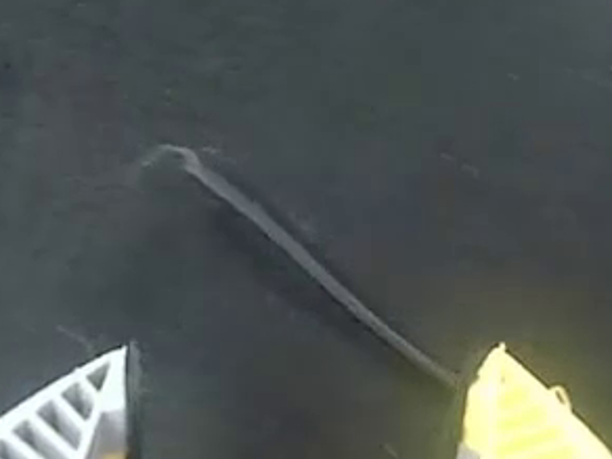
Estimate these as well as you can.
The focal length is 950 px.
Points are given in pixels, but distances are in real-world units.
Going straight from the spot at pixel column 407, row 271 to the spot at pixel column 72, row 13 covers 9 cm.
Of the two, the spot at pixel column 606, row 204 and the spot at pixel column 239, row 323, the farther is the spot at pixel column 606, row 204.
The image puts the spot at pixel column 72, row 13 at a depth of 21 cm.
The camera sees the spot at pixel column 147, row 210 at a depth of 19 cm.
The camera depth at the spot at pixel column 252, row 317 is 19 cm.
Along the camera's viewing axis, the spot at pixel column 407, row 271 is 20 cm out.
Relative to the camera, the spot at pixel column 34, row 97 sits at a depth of 20 cm.
